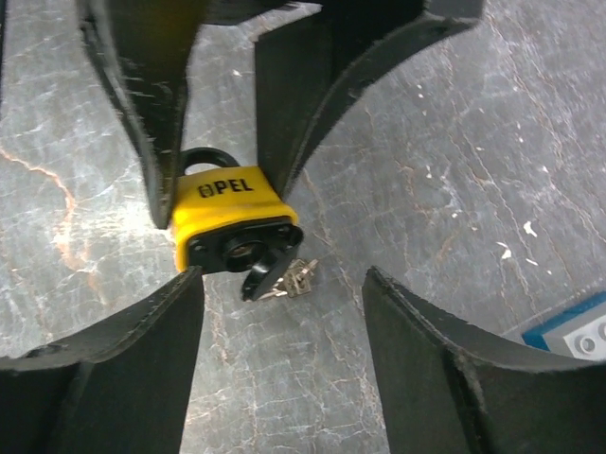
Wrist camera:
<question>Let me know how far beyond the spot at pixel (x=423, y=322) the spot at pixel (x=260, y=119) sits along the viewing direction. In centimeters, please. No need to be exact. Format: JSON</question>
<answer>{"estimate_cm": 8}</answer>
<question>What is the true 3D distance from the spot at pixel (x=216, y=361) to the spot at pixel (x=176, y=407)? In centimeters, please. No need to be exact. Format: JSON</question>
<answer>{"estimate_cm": 14}</answer>
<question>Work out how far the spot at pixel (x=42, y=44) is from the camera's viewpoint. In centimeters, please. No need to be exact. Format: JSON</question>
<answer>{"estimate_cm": 28}</answer>
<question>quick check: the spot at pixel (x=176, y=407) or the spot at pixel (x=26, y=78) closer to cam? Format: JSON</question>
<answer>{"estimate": "spot at pixel (x=176, y=407)"}</answer>
